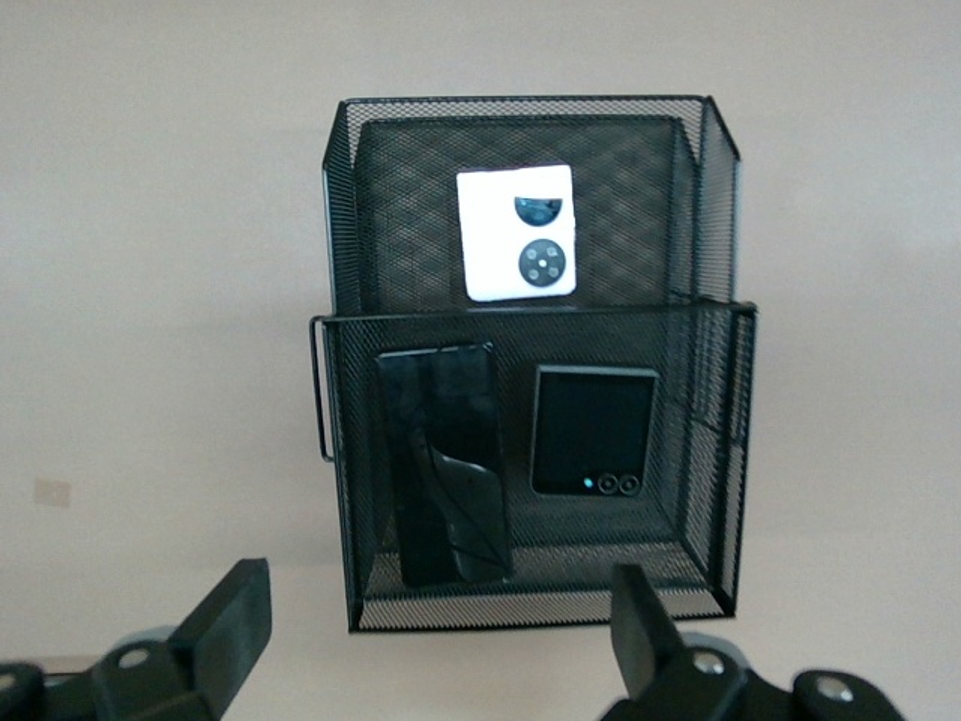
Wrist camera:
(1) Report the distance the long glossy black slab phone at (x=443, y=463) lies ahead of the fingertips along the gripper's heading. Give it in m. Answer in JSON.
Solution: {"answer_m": 0.19}
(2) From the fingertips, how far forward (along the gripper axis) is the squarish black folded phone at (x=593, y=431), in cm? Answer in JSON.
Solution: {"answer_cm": 19}
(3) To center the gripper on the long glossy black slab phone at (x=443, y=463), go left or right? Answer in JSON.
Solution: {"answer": "left"}
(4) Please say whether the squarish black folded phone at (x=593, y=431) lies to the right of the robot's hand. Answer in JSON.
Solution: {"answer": true}
